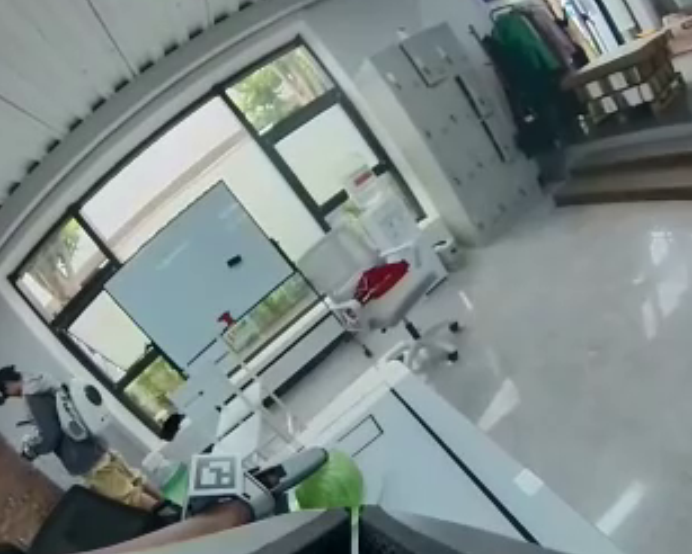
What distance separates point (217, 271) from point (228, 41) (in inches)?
76.21

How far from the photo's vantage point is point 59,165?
89.03 inches

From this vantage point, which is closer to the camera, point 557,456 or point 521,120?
point 557,456

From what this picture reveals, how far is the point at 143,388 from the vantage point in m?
2.895

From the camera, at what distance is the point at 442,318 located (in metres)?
2.300

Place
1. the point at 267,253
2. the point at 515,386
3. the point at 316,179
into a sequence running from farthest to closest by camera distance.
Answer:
1. the point at 316,179
2. the point at 267,253
3. the point at 515,386

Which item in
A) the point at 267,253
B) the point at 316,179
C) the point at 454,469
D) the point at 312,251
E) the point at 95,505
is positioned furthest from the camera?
the point at 316,179

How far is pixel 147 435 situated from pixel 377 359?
7.696 feet

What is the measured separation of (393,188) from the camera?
340.5 centimetres

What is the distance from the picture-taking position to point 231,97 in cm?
295.8

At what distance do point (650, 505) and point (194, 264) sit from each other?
109.18 inches

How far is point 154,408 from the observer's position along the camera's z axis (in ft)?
9.622

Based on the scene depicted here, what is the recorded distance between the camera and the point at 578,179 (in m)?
2.596

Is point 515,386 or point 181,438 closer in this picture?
point 515,386

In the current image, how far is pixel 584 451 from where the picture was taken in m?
0.930

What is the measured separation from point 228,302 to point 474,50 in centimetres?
300.4

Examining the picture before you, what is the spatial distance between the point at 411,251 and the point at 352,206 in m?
1.455

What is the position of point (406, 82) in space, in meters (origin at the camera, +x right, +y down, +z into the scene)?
(0.476, -1.581, 2.621)

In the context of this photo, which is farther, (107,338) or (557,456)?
(107,338)

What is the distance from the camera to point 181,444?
2689mm

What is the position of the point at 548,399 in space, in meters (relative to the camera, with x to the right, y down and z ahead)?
(0.846, 0.482, 1.216)

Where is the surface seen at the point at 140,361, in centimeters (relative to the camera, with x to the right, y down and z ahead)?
(-194.6, 73.7, 286.1)

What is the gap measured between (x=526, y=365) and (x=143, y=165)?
3.323 m
